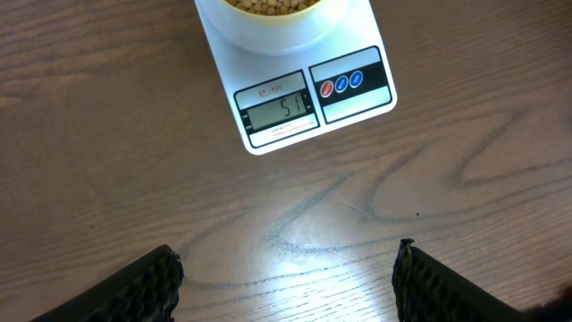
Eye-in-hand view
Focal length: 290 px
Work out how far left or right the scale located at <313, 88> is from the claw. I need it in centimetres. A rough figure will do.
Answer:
Approximately 2 centimetres to the right.
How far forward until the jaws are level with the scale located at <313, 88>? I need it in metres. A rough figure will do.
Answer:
About 0.20 metres along the axis.
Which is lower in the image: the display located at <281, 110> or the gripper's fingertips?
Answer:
The gripper's fingertips are lower in the image.
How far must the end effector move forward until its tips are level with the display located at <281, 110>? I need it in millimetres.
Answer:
Close to 192 millimetres.
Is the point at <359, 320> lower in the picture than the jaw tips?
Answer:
Yes.
